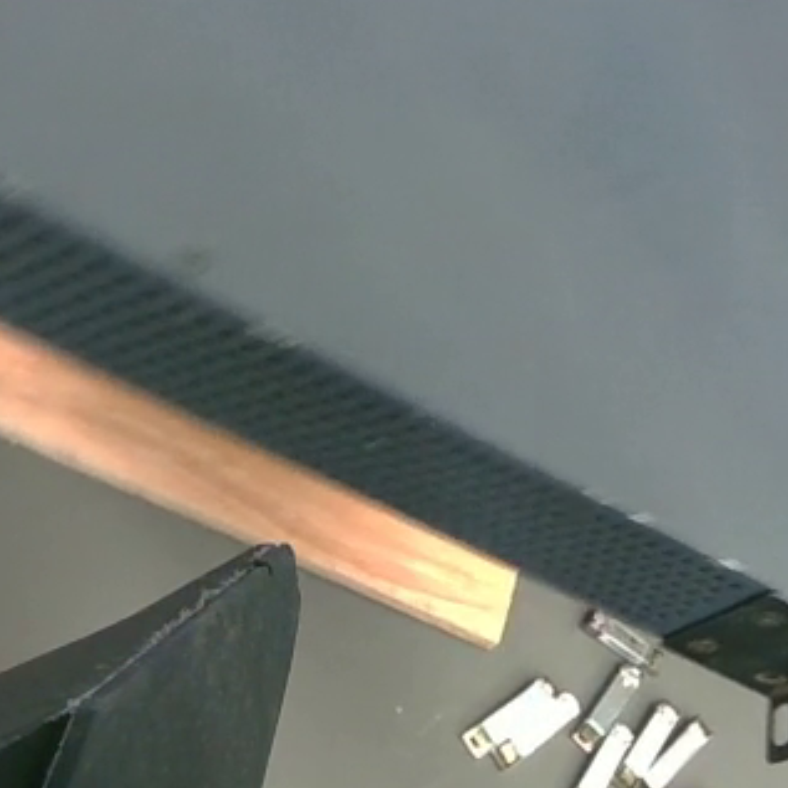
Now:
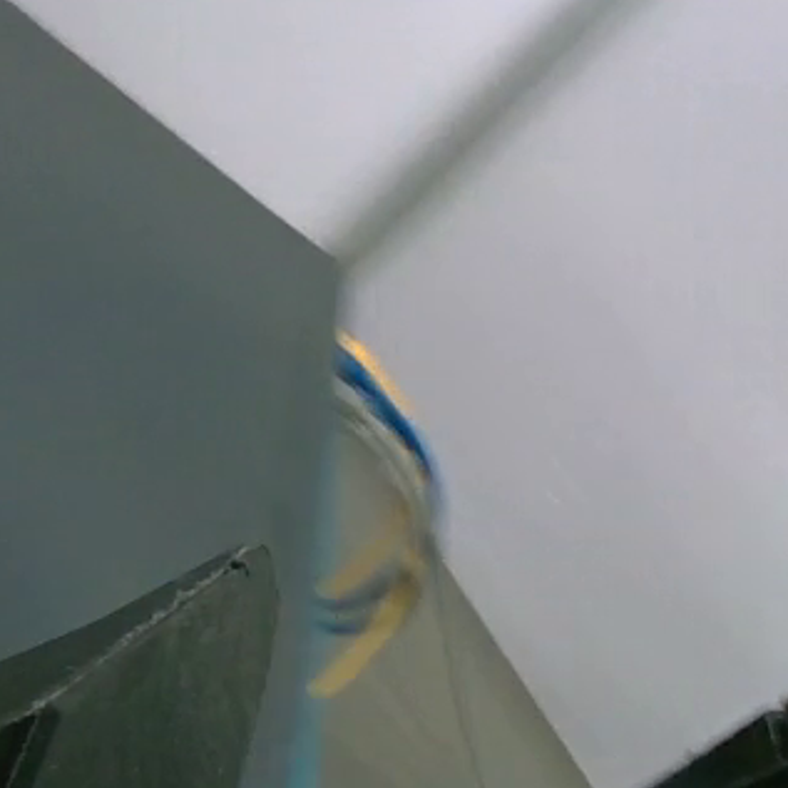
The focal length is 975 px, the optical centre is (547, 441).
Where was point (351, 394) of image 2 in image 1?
out of view
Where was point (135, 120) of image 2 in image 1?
out of view
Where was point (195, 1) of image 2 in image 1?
out of view
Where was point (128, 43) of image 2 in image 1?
out of view
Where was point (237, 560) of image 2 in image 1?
on the gripper
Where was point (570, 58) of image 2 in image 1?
out of view
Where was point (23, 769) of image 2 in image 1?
on the gripper
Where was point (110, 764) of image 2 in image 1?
on the gripper
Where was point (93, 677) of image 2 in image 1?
on the gripper
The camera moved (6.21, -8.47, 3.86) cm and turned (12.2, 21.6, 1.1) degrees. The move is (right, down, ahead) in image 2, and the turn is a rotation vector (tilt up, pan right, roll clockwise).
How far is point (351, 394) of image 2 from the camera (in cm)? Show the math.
In image 1: out of view, so can't triangulate
Depth by eye: about 49.3 cm
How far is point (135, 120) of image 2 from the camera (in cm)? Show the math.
In image 1: out of view, so can't triangulate
Depth by eye: about 45.2 cm
